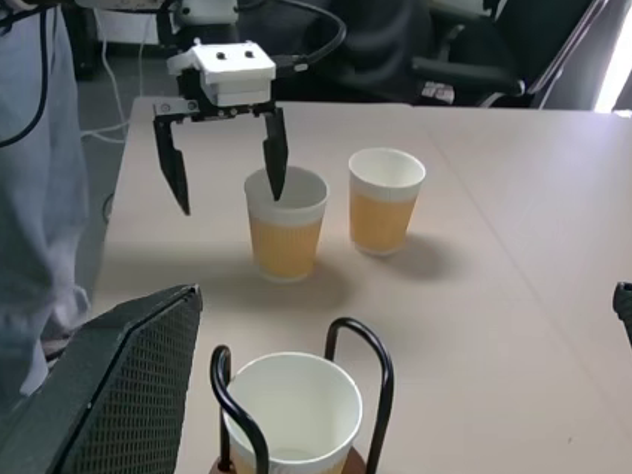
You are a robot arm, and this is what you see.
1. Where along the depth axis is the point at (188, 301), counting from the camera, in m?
around 0.099 m
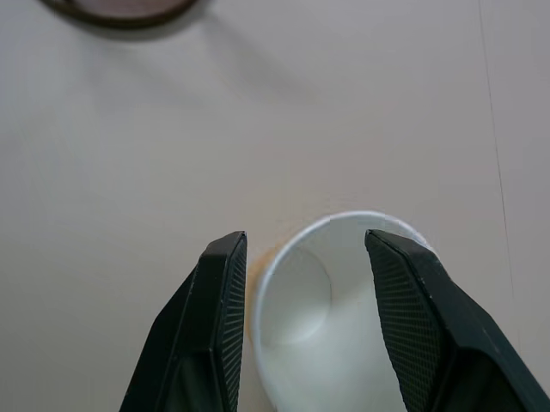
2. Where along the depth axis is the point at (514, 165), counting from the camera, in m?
around 0.259 m
